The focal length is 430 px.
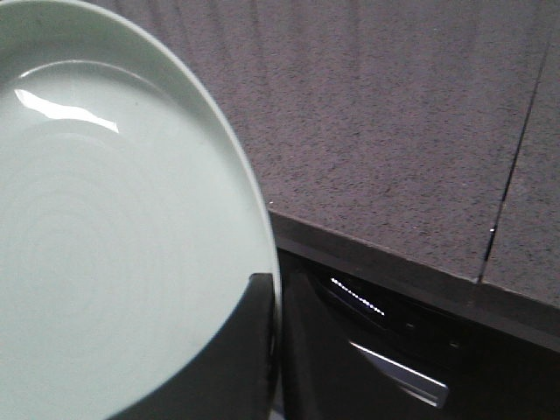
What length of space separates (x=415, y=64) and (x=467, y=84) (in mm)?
82

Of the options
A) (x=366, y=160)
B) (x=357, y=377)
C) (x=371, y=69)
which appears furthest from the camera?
(x=371, y=69)

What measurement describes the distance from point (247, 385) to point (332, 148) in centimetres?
43.8

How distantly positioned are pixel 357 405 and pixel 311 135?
0.464 m

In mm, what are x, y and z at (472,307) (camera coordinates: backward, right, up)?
(-369, 163, -95)

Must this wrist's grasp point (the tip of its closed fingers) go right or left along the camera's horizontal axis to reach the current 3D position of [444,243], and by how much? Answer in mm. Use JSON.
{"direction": "right", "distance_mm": 145}

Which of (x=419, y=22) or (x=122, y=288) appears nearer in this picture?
(x=122, y=288)

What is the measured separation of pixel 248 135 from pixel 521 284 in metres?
0.327

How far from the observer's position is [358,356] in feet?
0.254

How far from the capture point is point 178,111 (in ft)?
0.482

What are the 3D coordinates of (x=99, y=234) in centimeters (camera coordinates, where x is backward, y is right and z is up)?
(-14.9, -6.2, -1.4)

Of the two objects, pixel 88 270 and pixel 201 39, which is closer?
pixel 88 270

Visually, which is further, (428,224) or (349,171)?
(349,171)

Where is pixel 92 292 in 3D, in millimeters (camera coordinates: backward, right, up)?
(-149, -64, -33)

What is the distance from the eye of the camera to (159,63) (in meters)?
0.137

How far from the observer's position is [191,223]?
0.144 meters

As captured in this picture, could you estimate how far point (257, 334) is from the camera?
8.4cm

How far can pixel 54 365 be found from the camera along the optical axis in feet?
0.483

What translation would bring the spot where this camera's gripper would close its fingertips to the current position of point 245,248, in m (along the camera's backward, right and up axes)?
(-0.020, -0.011, 0.013)

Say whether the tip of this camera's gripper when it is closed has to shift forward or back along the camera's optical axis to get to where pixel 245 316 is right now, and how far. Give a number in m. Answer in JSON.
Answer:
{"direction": "back", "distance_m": 0.029}

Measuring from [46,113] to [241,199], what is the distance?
76 millimetres

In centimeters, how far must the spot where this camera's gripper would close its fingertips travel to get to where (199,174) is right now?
5.2

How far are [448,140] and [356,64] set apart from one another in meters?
0.203

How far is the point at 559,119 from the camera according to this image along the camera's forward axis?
47.8 centimetres

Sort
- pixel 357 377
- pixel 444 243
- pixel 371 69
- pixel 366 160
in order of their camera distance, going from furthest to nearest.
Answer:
1. pixel 371 69
2. pixel 366 160
3. pixel 444 243
4. pixel 357 377

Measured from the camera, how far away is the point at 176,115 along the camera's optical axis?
0.483 feet

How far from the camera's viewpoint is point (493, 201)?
0.408m
